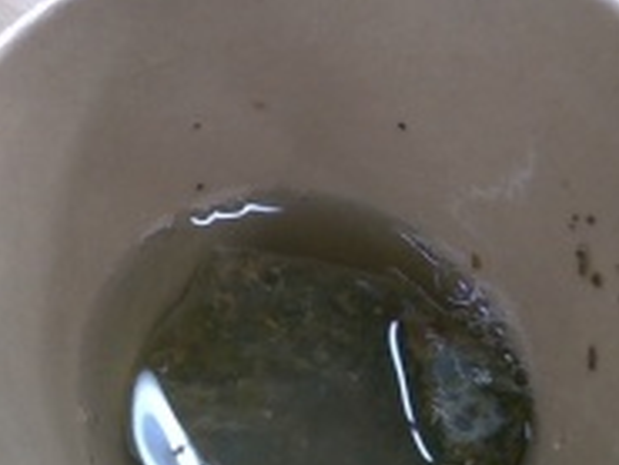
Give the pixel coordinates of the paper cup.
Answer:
[352,112]

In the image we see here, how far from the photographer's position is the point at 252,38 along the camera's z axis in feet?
0.42

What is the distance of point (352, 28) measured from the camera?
0.421 feet

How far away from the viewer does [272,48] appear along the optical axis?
131 mm

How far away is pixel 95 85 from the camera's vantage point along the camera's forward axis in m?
0.11
